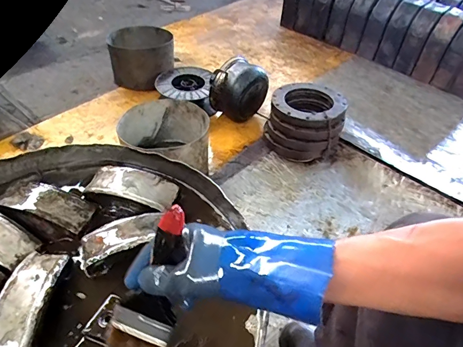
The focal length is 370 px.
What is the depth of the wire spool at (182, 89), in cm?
149.9
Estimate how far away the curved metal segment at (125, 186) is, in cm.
64.0
